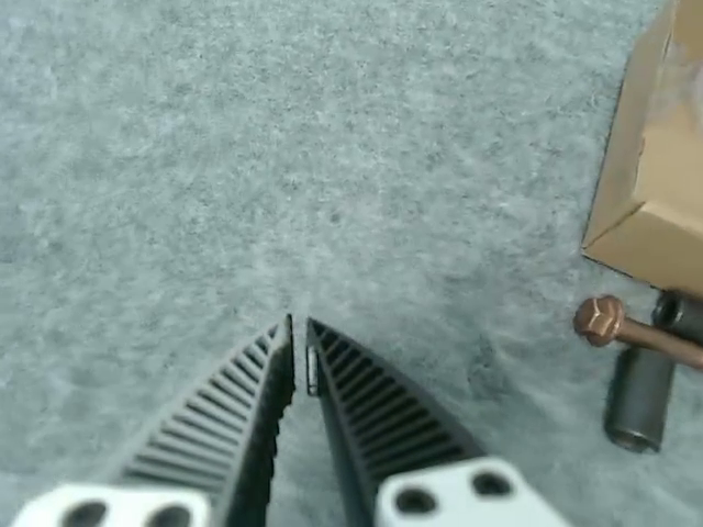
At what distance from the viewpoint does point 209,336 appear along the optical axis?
0.583 ft

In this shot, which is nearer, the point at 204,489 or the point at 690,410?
the point at 204,489

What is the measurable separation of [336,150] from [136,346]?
0.116 m

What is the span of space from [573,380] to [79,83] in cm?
24.7

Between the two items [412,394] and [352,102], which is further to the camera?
[352,102]

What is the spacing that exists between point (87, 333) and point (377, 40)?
197mm

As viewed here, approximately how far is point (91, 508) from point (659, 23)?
301 millimetres

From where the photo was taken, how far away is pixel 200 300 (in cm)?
18.4

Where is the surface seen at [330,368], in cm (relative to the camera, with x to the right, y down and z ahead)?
(-0.4, 2.3, 11.1)

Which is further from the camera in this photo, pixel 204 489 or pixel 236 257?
pixel 236 257

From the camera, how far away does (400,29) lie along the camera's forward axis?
10.43 inches

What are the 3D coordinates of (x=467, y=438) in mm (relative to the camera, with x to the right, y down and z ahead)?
(20, 30, 86)

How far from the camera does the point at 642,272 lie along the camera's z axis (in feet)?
0.642

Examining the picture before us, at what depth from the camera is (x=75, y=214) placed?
0.198 meters

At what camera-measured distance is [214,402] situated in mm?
96

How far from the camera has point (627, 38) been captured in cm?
27.2

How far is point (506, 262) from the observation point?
203 millimetres
